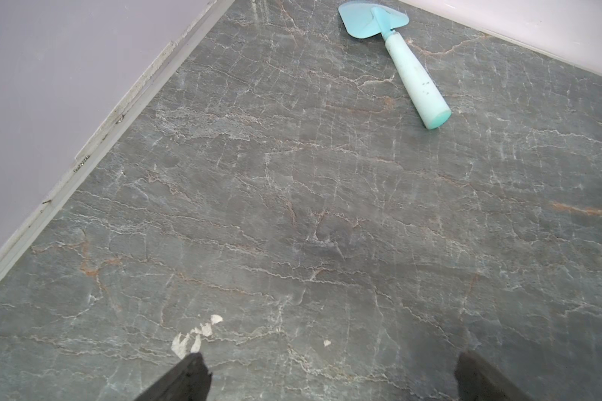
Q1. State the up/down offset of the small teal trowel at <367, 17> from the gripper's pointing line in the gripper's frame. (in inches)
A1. 5.9 in up in the wrist view.

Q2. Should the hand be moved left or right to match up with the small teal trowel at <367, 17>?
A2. Going by the photo, right.

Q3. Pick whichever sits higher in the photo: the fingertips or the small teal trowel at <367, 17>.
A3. The small teal trowel at <367, 17> is higher in the photo.

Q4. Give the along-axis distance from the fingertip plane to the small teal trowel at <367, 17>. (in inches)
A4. Around 11.2 in to go.

